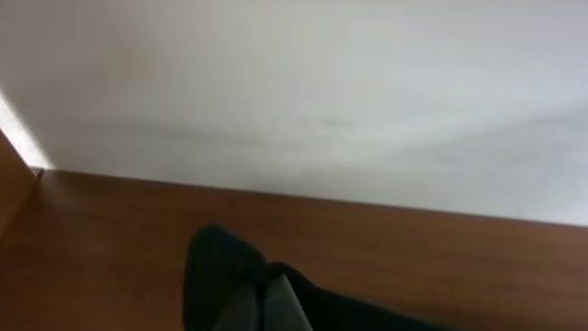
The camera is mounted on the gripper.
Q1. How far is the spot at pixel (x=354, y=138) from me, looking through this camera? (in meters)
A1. Roughly 0.573 meters.

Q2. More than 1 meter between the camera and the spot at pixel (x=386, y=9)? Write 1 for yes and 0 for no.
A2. 0

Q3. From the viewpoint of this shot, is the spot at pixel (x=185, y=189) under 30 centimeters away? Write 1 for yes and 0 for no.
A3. 0

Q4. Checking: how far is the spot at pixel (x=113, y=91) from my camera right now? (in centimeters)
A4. Roughly 56.7 centimeters.

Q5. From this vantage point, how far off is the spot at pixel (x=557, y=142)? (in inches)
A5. Roughly 20.8 inches.

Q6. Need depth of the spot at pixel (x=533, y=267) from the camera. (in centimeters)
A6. Roughly 60.1 centimeters.

